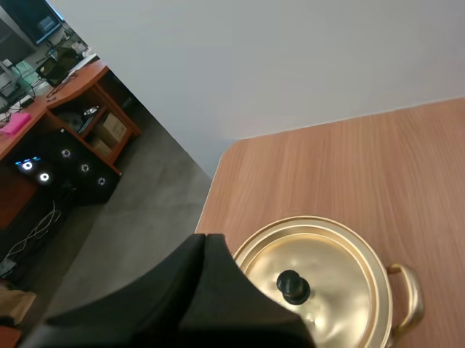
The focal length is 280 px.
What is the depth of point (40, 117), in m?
1.840
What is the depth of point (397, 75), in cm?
40.9
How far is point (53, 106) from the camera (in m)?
1.803
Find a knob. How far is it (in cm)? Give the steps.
Pixel: (293, 286)
Opposite edges: (280, 274), (306, 300)
Apparent span = sqrt((306 - 280)**2 + (300 - 274)**2) = 37 px
Real span ~ 3.5 cm
Distance from the camera = focal length * real span / apparent span = 280 * 3.5 / 37 = 26.5 cm
